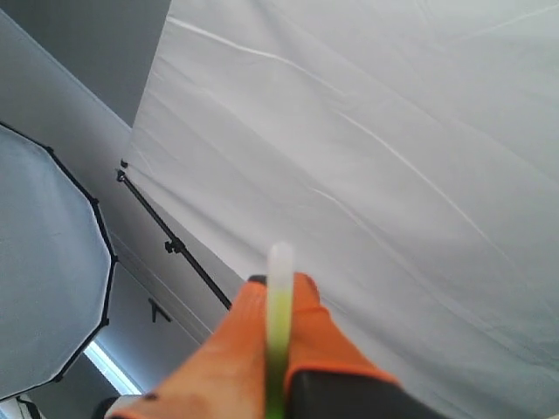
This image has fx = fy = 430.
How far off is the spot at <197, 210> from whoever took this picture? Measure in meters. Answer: Approximately 1.144 m.
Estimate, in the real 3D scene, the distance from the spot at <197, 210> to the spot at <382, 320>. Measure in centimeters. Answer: About 53.7 cm, straight-line.
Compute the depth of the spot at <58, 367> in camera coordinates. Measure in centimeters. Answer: It's roughly 119.7 cm from the lens.
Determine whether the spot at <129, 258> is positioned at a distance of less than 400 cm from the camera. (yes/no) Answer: Yes
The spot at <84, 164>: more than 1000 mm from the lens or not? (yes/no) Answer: Yes
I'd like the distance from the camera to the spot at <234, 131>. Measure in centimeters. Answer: About 94.6 cm.
